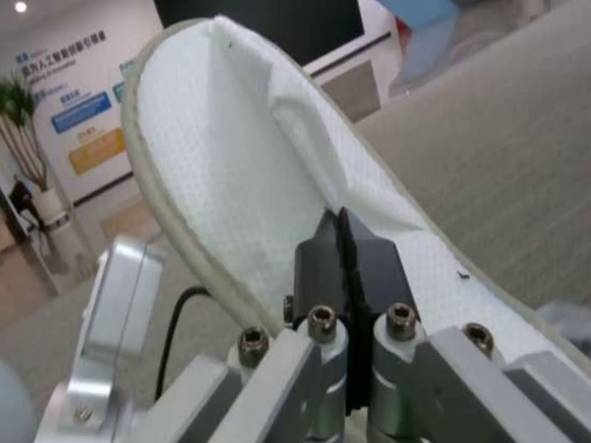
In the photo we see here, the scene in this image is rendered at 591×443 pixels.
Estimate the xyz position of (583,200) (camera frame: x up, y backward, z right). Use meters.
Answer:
(0.043, -0.884, 0.775)

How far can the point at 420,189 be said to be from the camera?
1.318 meters

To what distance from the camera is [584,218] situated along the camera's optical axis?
32.81 inches

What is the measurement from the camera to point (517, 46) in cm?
240.4

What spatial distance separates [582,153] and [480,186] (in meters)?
0.307

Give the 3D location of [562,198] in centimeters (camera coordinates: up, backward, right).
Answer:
(4.9, -93.1, 75.3)

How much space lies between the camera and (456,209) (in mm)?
1111

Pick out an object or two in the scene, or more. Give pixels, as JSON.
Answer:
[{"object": "slipper", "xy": [251, 169]}]

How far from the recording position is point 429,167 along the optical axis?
1446mm

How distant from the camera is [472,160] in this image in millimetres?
1328

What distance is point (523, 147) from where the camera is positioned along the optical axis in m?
1.237

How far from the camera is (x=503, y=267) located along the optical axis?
0.829 meters
